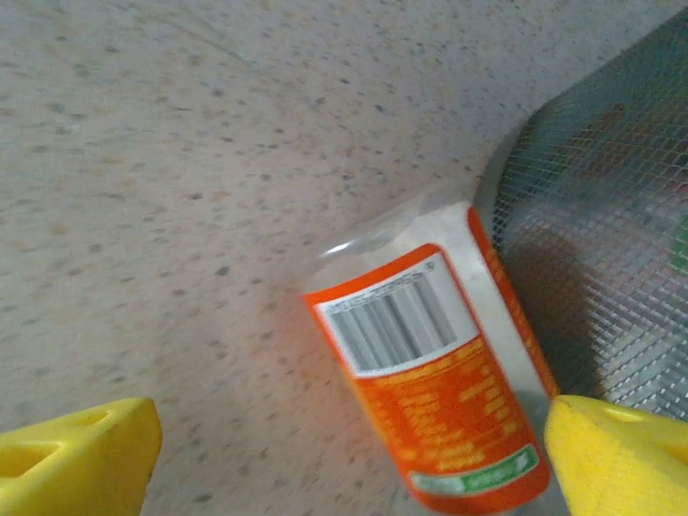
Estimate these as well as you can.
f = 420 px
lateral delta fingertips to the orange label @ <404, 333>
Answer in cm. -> Right by 1.3 cm
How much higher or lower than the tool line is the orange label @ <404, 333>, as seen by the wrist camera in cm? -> Up by 0.9 cm
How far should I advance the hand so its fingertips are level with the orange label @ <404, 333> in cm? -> 1.9 cm
